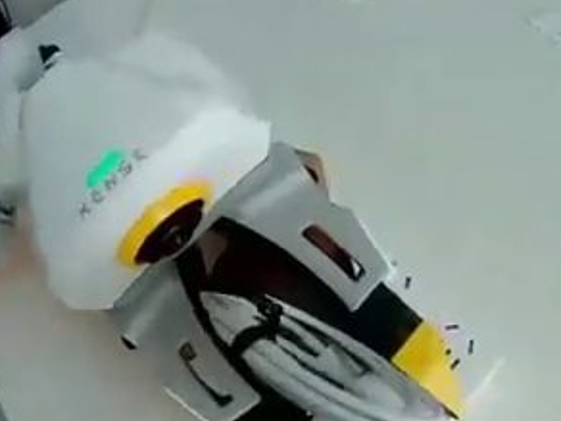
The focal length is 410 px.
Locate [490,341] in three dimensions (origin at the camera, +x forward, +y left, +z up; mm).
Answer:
(196, -116, -71)

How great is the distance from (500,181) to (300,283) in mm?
183

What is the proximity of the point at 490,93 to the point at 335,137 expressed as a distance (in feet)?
0.459

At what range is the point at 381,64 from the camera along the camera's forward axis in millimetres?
312

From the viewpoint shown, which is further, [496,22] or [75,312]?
[496,22]

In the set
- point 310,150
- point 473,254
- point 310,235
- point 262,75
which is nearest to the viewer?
point 310,235

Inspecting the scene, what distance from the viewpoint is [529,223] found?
23.0 cm

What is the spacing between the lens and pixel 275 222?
150 mm

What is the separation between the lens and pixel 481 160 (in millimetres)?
257

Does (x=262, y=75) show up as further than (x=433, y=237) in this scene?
Yes

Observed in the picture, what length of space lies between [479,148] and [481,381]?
0.162m

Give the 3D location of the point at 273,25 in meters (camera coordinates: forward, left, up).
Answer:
(0.350, 0.012, 0.171)

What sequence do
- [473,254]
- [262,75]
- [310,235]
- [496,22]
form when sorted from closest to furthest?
1. [310,235]
2. [473,254]
3. [262,75]
4. [496,22]

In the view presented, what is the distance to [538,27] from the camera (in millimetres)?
345

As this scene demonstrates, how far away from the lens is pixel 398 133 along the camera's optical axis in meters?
0.273

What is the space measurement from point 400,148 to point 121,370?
22.5 centimetres

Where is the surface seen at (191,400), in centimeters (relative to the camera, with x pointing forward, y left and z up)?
(14.0, 3.7, -7.0)

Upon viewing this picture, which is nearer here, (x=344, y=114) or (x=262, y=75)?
(x=344, y=114)

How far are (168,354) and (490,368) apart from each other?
0.550ft

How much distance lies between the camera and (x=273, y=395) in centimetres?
13.4

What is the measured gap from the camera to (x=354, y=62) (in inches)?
12.38

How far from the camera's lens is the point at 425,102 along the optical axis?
28.7 cm

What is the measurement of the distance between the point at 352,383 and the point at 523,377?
0.129 m
